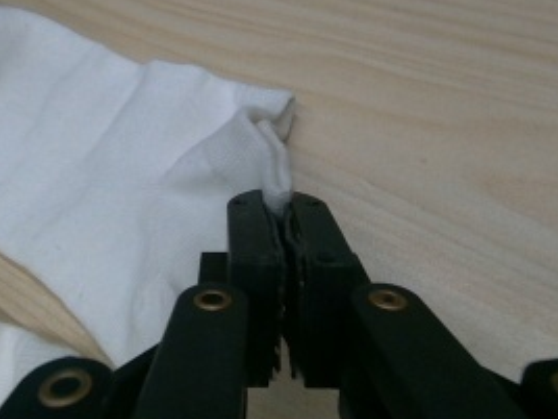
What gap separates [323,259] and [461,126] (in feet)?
0.276

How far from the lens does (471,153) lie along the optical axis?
135 mm

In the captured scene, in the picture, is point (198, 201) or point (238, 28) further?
point (238, 28)

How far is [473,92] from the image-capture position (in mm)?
145

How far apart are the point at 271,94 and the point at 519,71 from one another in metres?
0.078

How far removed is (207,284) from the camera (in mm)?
73

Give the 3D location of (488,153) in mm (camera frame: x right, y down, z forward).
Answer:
(59, -16, 134)

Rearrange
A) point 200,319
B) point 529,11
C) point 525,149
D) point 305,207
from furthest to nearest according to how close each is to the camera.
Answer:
point 529,11 → point 525,149 → point 305,207 → point 200,319

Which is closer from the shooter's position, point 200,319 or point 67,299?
point 200,319

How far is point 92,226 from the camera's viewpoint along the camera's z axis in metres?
0.115

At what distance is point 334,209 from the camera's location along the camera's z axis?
0.129m

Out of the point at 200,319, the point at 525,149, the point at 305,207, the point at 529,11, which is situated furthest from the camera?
the point at 529,11

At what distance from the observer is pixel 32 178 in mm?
134

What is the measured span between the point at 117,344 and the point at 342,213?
0.224 feet

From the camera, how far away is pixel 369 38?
0.522 ft

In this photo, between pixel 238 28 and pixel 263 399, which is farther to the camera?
pixel 238 28

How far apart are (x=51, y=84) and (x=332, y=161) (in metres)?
0.107

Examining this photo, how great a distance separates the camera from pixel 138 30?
0.562 feet

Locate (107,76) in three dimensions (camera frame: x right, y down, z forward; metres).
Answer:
(-0.063, -0.048, 0.158)

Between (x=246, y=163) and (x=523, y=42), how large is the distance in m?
0.105

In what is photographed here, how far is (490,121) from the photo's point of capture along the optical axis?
139 mm

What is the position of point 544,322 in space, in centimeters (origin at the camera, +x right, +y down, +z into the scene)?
(6.1, 2.6, 11.2)

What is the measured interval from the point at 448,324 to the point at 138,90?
11.7cm
